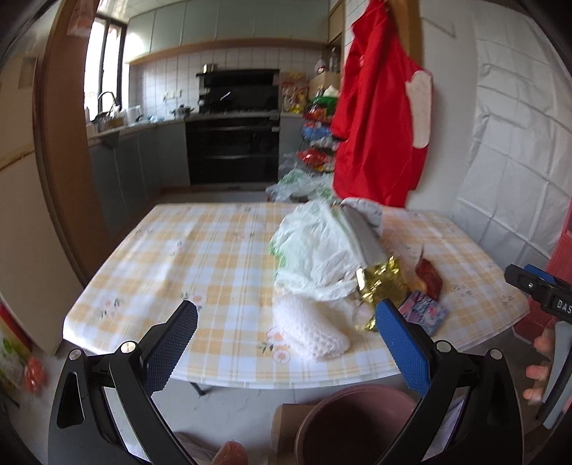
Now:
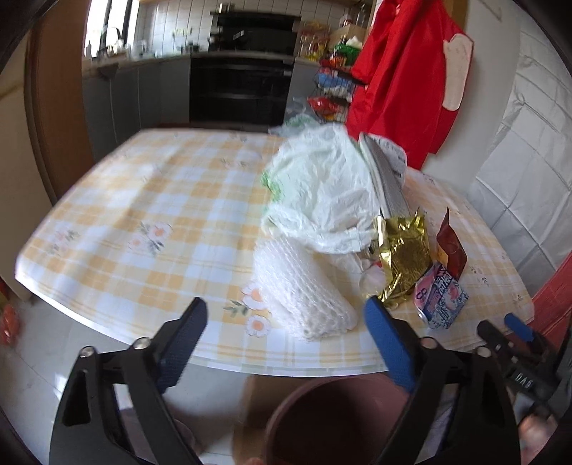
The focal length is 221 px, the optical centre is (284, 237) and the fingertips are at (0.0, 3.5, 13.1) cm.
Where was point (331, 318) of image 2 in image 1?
[329, 343]
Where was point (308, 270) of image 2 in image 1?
[311, 315]
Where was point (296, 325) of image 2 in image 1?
[307, 351]
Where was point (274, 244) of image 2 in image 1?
[285, 300]
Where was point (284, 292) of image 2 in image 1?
[297, 331]
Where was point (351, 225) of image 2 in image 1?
[340, 278]
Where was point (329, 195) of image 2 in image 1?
[320, 260]
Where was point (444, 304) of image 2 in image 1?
[424, 322]
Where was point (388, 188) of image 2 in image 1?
[364, 245]
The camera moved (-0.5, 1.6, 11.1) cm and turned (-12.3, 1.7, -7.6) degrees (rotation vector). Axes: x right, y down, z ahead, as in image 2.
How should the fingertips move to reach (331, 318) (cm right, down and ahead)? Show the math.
Same point in image 1: (329, 343)
Lens distortion: too large to triangulate
Estimated depth ≈ 18.8 cm
Right of the camera ≈ 4.2 cm
Down from the camera ≈ 7.4 cm
From the fingertips = (right, down, depth) - fingertips = (4.2, 7.4, 18.8) - (0.0, 3.5, 13.1) = (4.2, 3.9, 5.7) cm
Between the fingers? no
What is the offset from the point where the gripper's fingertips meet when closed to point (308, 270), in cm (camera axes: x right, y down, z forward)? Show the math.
Same point in image 1: (311, 315)
Lens distortion: too large to triangulate
Estimated depth ≈ 22.4 cm
Right of the camera = (x - centre x) * depth / focal length = (308 - 284) * 22.4 / 221 = 2.4 cm
Down from the camera = (y - centre y) * depth / focal length = (270 - 237) * 22.4 / 221 = 3.3 cm
From the fingertips = (right, down, depth) - fingertips = (2.4, 3.3, 22.4) - (0.0, 3.5, 13.1) = (2.4, -0.2, 9.3) cm
Between the fingers? no
